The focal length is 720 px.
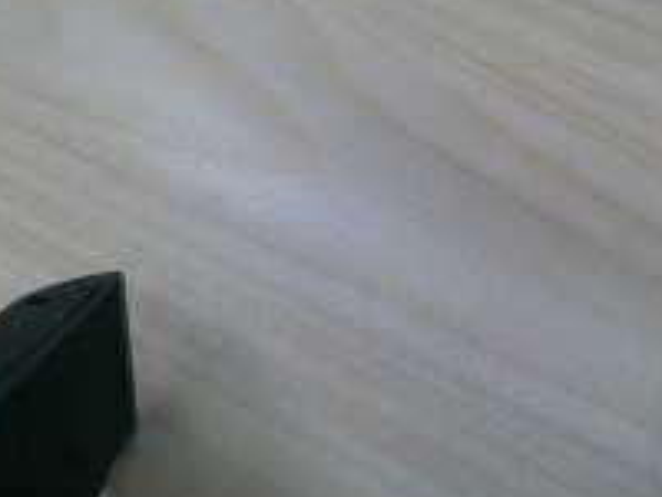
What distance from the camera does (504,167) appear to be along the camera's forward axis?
0.115m

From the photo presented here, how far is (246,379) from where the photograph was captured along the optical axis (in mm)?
102

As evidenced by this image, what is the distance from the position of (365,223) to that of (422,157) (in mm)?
15

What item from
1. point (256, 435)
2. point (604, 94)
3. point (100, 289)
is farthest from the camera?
point (604, 94)

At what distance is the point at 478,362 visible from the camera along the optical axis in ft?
0.330

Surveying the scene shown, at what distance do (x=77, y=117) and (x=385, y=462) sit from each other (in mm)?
78

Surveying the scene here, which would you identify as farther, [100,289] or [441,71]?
[441,71]

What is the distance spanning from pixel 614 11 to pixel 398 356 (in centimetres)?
7.8

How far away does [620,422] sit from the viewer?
0.312ft

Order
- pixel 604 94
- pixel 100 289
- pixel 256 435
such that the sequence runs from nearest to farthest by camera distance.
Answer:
pixel 100 289 < pixel 256 435 < pixel 604 94

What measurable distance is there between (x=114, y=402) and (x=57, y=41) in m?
0.081

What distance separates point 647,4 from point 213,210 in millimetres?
88

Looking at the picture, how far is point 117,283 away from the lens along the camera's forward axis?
0.264ft

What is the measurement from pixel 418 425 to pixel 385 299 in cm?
1.9

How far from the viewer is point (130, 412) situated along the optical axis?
9.2 centimetres

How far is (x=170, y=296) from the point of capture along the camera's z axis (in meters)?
0.109

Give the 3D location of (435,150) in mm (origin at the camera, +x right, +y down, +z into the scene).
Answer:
(17, -16, 118)

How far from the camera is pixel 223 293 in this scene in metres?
0.109

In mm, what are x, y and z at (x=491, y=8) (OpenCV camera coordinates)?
(30, -45, 132)

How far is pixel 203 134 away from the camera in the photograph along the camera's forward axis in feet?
0.403

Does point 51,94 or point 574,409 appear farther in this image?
point 51,94

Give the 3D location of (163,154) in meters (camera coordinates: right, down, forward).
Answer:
(-0.027, -0.016, 0.122)

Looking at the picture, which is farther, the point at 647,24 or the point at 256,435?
the point at 647,24
